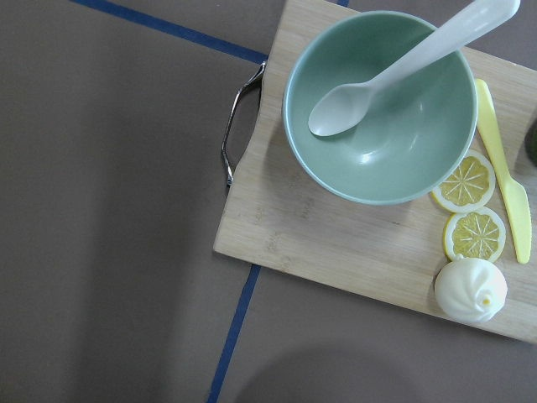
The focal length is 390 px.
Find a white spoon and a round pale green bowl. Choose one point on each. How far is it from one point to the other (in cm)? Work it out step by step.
White spoon: at (341, 108), depth ≈ 31.0 cm
Round pale green bowl: at (414, 136), depth ≈ 31.5 cm
Gap across the image ≈ 6.4 cm
Depth gap = 31.5 - 31.0 = 0.5 cm
Straight-line distance = √(gap across the image² + depth gap²) = √(6.4² + 0.5²) = 6.4 cm
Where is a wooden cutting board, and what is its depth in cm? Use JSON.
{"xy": [284, 224], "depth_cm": 35.0}
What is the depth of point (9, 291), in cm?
35.5
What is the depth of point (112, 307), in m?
0.359
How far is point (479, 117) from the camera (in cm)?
34.7
